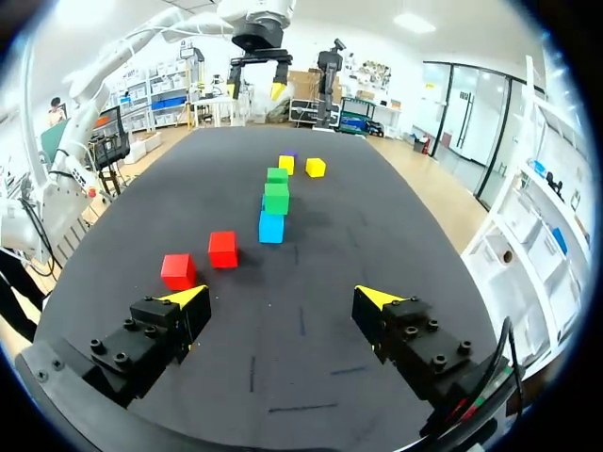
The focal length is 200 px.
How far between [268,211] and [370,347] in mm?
198

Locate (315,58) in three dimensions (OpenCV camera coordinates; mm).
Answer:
(518, -3192, 2975)

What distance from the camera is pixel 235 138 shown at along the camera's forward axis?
579 mm

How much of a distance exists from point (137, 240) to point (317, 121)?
8.680 ft

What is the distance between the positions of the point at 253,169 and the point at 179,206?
18.3cm

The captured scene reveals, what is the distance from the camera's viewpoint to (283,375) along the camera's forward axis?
0.135 m

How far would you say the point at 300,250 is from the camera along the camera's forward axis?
0.253 meters

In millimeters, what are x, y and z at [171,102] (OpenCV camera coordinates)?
(-2554, -2548, 3202)

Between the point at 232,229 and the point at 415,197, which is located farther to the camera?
the point at 415,197

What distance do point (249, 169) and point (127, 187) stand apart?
29.6cm

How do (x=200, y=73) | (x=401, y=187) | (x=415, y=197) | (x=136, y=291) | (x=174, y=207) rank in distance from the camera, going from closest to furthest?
(x=136, y=291) → (x=174, y=207) → (x=415, y=197) → (x=401, y=187) → (x=200, y=73)

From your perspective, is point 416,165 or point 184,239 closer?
point 184,239

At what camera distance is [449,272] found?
22.7cm

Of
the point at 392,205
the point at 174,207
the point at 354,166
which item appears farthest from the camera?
the point at 354,166

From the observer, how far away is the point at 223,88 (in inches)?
81.95

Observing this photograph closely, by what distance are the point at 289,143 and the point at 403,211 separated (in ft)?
1.249

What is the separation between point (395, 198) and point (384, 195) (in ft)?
0.081

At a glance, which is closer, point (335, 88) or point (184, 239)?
point (184, 239)

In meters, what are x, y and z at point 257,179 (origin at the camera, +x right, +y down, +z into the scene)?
(-0.062, -0.080, 0.386)

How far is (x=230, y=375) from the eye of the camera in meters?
0.129

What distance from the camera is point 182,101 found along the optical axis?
10.639 feet

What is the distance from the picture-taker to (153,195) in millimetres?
325

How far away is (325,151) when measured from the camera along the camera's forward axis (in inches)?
21.39
